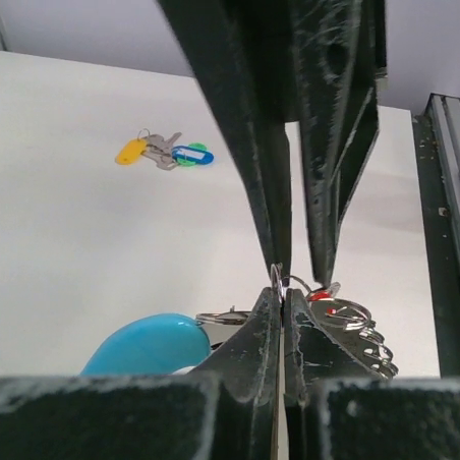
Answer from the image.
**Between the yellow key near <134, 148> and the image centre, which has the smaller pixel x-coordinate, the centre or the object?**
The object

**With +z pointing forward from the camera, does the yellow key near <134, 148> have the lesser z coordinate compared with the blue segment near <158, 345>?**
No

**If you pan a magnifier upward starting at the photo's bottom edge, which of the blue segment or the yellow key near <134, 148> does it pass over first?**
The blue segment

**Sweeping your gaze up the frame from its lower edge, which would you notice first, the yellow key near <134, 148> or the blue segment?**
The blue segment

